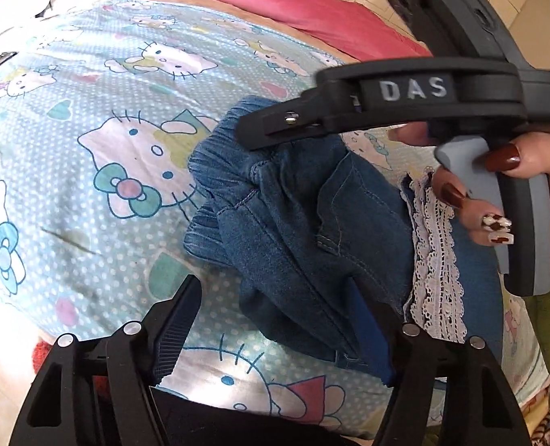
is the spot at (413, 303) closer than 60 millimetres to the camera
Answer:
No
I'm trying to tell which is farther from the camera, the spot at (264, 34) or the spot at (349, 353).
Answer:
spot at (264, 34)
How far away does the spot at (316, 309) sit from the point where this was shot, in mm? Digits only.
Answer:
109
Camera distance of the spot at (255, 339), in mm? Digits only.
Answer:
124
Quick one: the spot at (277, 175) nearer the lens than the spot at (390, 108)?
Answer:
No
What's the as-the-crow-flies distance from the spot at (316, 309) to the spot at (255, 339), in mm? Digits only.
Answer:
41
